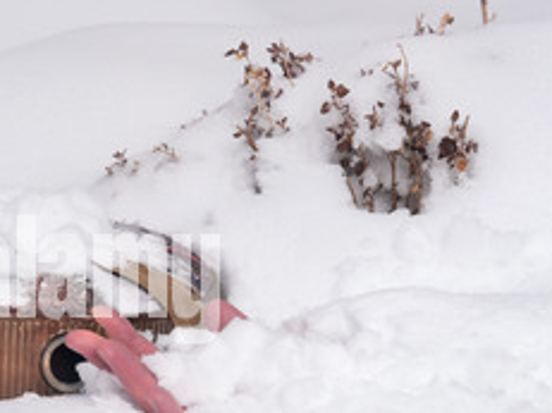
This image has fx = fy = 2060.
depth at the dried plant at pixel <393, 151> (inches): 69.4
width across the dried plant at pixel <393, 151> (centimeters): 12.5
